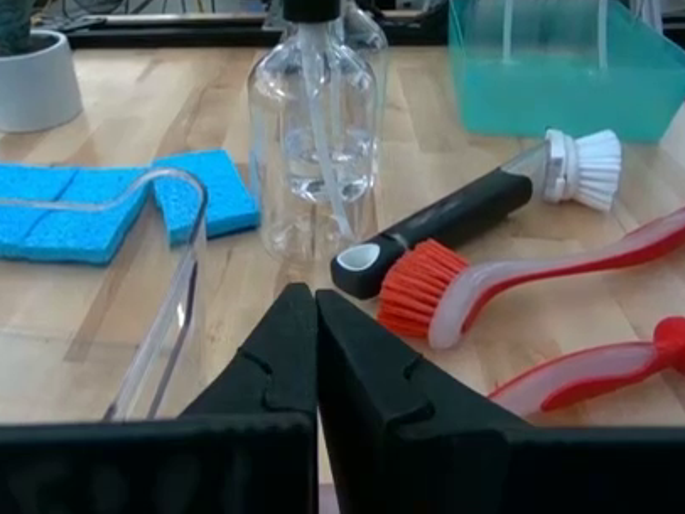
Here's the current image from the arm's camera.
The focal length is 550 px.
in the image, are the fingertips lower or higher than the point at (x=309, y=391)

The fingertips are higher in the image.

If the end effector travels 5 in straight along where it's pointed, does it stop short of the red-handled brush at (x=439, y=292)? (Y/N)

Y

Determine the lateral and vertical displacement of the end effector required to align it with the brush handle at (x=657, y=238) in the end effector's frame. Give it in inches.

The in-plane displacement from the gripper axis to the brush handle at (x=657, y=238) amounts to 9.4 in to the right and 3.0 in down.

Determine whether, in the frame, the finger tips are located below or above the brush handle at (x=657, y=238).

The finger tips appear below the brush handle at (x=657, y=238) in the frame.

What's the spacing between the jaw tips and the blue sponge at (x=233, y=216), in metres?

The distance from the fingertips to the blue sponge at (x=233, y=216) is 0.284 m.

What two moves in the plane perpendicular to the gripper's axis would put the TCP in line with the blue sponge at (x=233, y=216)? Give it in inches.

Aligning the claw with the blue sponge at (x=233, y=216) in gripper coordinates takes 1.4 in to the left and 3.1 in down.

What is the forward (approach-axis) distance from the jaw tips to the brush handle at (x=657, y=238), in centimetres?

Depth-wise, along the approach, the brush handle at (x=657, y=238) lies in front of the fingers by 22.6 cm.

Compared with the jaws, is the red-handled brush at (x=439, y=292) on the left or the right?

The lateral correction needed for the red-handled brush at (x=439, y=292) is to the right.

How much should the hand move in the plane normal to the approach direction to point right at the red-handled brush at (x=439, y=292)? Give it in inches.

To line the gripper up with the red-handled brush at (x=439, y=292) in its own frame, it should move 3.4 in to the right and 3.7 in down.

